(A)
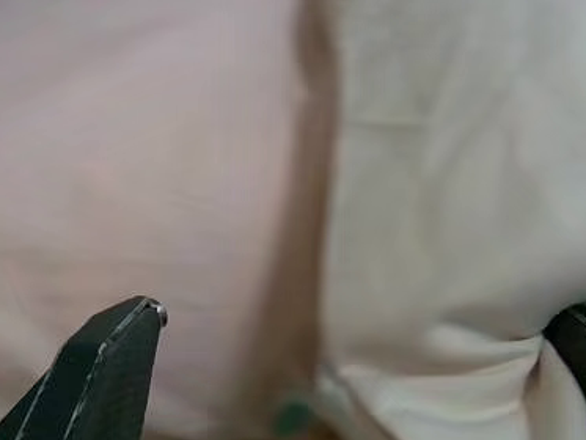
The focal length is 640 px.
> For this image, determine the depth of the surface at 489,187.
108 millimetres
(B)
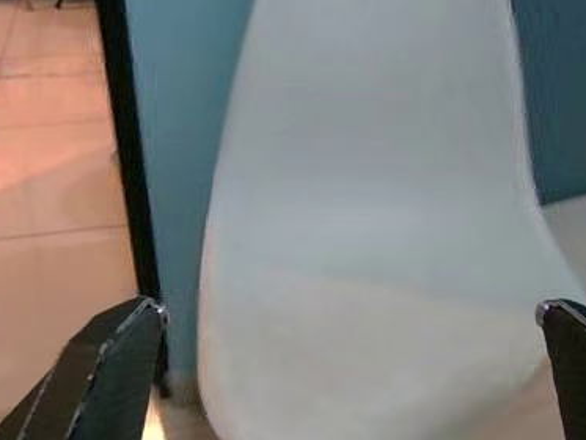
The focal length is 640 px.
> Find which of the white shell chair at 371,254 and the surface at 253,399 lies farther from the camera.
The white shell chair at 371,254
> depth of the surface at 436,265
740 millimetres
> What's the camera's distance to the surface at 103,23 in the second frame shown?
722 millimetres
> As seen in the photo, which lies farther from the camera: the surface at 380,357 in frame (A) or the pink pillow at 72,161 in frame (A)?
The pink pillow at 72,161 in frame (A)
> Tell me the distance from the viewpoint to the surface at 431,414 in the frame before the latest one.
97 millimetres
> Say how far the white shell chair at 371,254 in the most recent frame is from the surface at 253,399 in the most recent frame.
244 millimetres
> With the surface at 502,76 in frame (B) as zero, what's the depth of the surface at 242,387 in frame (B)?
-121 millimetres
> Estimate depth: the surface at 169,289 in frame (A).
220 millimetres
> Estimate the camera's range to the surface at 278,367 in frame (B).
619 millimetres
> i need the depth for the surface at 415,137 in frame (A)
127 millimetres
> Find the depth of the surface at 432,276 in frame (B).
731 millimetres
